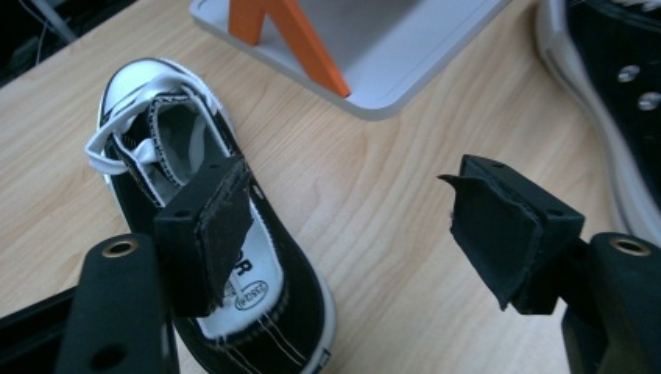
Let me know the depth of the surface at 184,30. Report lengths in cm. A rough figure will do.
33 centimetres
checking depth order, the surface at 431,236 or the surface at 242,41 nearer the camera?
The surface at 431,236
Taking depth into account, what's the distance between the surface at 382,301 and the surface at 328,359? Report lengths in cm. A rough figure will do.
4 centimetres
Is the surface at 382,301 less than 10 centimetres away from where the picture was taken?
Nope
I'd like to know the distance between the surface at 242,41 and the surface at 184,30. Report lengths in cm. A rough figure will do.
8 centimetres
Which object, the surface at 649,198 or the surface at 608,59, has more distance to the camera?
The surface at 608,59
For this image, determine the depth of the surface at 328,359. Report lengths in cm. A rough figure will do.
16 centimetres
